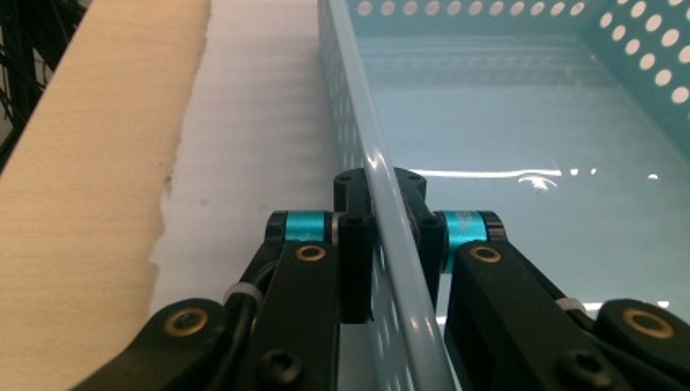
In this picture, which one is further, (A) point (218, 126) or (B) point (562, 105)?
(B) point (562, 105)

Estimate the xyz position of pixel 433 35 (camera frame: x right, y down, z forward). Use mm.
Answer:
(63, -114, 250)

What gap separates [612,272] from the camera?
156mm

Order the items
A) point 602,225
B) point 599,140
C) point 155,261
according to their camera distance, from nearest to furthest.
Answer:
point 155,261 < point 602,225 < point 599,140

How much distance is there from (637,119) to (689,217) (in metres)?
0.070

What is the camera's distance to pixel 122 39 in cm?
25.4

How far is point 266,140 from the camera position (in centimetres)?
18.9

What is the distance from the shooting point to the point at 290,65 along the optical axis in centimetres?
22.4

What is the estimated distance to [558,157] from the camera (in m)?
0.194

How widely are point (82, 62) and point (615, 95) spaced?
0.354 meters

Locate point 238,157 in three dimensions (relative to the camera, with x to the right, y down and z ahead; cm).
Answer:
(-5.5, -2.0, 18.2)

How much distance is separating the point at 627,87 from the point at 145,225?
301 millimetres

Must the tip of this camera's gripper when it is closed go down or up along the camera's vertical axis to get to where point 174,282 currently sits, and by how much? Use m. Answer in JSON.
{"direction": "down", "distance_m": 0.028}

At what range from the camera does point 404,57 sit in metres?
0.235

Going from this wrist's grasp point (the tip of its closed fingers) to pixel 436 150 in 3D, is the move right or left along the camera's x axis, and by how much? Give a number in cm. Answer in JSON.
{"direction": "right", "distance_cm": 4.0}

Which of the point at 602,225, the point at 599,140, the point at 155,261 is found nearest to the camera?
the point at 155,261

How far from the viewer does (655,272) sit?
0.157 meters

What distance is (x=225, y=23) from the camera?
24.5cm

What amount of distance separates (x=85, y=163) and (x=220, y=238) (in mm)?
102

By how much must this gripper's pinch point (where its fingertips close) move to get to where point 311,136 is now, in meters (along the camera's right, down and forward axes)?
(-0.028, -0.040, 0.079)

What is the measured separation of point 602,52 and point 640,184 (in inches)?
4.36

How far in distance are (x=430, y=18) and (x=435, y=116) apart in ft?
0.287

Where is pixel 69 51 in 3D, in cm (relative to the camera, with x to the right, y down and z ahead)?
(-19.2, -10.0, 24.3)

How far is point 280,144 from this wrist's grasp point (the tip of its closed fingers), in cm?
9.3

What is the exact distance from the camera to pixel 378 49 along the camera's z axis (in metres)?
0.240

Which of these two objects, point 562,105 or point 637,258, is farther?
point 562,105

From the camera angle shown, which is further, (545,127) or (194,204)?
(545,127)
